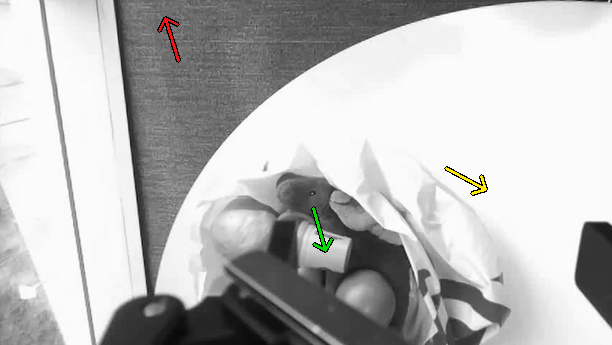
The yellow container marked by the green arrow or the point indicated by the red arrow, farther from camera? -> The point indicated by the red arrow
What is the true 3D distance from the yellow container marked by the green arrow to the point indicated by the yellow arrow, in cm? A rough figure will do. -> Roughly 19cm
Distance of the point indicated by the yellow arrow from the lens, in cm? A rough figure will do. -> Roughly 58cm
